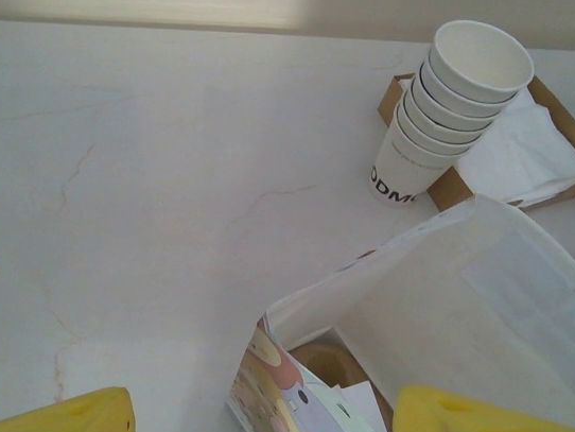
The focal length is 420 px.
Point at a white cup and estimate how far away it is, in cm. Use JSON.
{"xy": [480, 61], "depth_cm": 35.0}
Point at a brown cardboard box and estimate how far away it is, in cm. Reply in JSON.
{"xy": [449, 189], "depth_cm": 48.3}
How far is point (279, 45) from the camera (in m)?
0.613
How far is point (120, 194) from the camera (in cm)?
46.5
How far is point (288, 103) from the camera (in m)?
0.561
